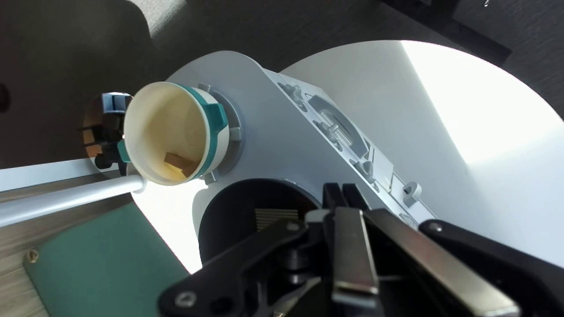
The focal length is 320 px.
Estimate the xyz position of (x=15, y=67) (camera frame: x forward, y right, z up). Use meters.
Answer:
(2.283, -1.889, 0.657)

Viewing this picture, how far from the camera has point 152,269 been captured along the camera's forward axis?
1428 mm

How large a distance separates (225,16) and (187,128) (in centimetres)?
146.3

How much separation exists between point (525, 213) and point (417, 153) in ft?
0.86

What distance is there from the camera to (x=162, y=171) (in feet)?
1.38

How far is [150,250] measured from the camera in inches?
57.66

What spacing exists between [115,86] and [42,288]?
1.22 meters

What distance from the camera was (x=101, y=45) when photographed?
198.7 cm

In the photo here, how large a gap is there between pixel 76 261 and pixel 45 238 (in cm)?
22.6

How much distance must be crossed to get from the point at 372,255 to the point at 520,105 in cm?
79.1

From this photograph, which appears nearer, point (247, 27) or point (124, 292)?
point (124, 292)

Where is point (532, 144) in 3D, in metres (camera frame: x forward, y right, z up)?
(0.706, 0.544, 0.034)

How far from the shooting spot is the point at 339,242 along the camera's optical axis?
4.02 inches

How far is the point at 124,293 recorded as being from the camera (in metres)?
1.30

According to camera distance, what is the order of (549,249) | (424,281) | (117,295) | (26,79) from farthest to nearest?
(26,79)
(117,295)
(549,249)
(424,281)

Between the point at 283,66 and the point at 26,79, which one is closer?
the point at 283,66

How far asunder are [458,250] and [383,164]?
0.54m

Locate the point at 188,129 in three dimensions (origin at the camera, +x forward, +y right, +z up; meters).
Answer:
(0.434, -0.128, 0.041)

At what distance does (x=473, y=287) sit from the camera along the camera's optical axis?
7.9 centimetres

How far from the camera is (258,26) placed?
1.66 meters

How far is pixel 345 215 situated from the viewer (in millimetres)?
127

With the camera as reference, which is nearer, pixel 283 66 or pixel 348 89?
pixel 348 89

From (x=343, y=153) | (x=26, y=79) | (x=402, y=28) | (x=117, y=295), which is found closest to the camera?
(x=343, y=153)
